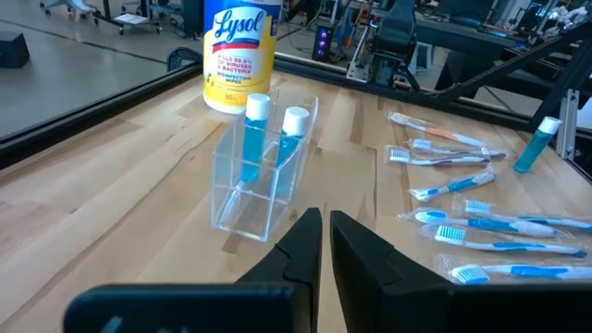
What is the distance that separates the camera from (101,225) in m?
0.266

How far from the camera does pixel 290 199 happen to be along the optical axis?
0.335m

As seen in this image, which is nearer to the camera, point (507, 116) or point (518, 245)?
point (518, 245)

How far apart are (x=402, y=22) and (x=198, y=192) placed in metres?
0.539

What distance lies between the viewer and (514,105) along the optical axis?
74.1 centimetres

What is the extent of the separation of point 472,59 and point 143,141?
1.069 metres

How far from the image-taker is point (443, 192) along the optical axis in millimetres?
400

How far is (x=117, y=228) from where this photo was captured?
0.873ft

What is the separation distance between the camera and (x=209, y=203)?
31.1cm

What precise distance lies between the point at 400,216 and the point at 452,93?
1.598ft

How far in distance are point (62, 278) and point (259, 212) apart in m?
0.169

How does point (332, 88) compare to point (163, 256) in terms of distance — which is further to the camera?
point (332, 88)

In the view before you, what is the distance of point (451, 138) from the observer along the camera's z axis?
563mm

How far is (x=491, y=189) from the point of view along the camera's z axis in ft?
1.419

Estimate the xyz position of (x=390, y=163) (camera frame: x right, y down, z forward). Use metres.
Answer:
(0.137, -0.010, 0.446)

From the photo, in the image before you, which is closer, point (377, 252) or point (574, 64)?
point (377, 252)

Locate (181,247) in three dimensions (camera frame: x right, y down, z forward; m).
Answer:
(-0.103, 0.068, 0.263)

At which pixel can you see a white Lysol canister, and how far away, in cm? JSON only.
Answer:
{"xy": [239, 51], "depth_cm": 42.9}
